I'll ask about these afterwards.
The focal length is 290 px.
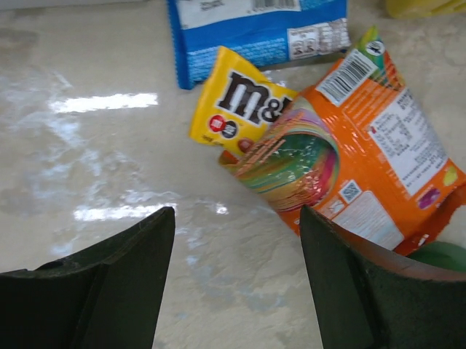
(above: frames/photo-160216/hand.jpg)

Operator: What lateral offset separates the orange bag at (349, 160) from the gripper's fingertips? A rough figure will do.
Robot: right 7 centimetres
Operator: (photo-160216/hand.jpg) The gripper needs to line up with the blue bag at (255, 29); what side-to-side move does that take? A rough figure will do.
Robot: right 1 centimetre
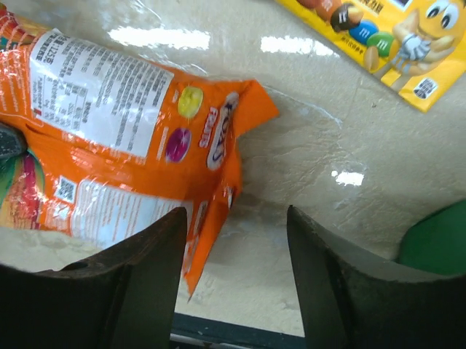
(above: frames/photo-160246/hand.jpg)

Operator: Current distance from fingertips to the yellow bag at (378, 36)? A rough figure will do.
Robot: approximately 11 centimetres
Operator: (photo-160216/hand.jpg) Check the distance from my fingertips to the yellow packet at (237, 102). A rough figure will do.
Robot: approximately 8 centimetres
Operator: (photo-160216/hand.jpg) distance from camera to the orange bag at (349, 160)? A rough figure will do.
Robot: approximately 17 centimetres
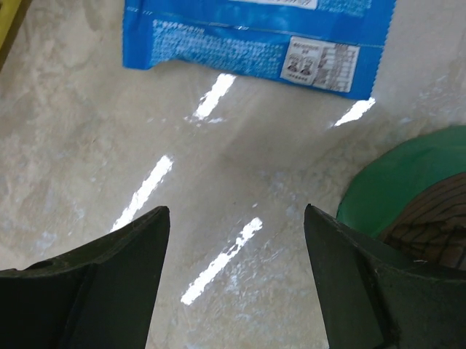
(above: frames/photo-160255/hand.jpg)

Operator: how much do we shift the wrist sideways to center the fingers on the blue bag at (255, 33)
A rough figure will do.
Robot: right 1 centimetre
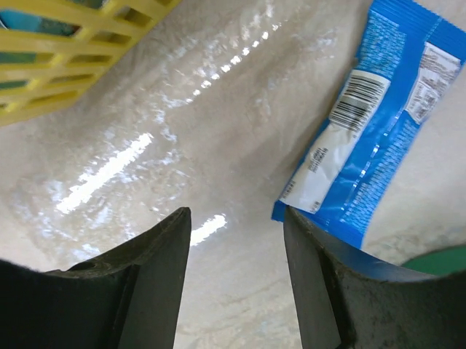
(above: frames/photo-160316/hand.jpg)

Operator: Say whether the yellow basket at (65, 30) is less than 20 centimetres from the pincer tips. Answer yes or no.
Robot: yes
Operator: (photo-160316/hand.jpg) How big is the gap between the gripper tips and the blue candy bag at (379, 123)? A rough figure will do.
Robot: approximately 9 centimetres
